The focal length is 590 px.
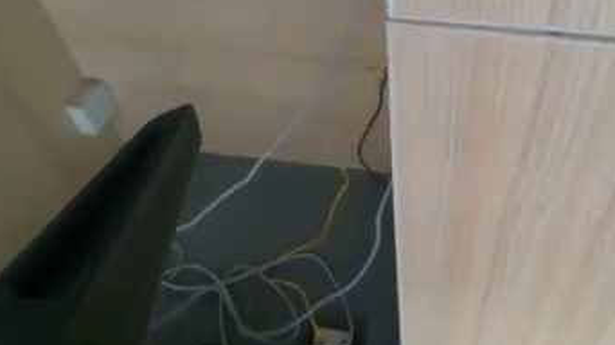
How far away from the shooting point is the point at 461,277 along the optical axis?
0.64m

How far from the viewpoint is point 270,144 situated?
1.28m

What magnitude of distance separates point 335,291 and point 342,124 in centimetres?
32.6

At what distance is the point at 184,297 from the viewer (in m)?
1.20

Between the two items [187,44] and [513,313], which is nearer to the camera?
[513,313]

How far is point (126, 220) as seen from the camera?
0.308 ft

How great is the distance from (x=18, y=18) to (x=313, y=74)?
51.9cm

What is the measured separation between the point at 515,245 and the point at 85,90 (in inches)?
38.66

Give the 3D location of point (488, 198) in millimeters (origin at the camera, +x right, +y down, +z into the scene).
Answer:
(161, 24, 508)

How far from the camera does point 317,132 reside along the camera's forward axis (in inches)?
47.78

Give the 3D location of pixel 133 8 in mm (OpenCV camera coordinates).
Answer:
(-301, -290, 1073)

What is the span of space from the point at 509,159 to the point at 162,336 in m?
0.90

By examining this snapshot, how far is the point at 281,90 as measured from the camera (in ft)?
3.78

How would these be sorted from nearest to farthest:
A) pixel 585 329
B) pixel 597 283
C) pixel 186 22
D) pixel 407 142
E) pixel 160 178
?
pixel 160 178
pixel 407 142
pixel 597 283
pixel 585 329
pixel 186 22

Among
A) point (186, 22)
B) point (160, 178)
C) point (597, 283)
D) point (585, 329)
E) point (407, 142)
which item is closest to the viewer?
point (160, 178)

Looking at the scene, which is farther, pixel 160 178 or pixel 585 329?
pixel 585 329

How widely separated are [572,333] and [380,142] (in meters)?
0.58

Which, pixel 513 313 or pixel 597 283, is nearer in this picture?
pixel 597 283

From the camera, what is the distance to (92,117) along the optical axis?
1.29 meters

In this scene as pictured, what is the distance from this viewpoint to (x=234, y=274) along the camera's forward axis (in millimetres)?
1191

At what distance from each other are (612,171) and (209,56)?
83.6 cm

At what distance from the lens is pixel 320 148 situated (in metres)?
1.24

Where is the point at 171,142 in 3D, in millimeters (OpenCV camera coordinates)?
(-24, -6, 113)
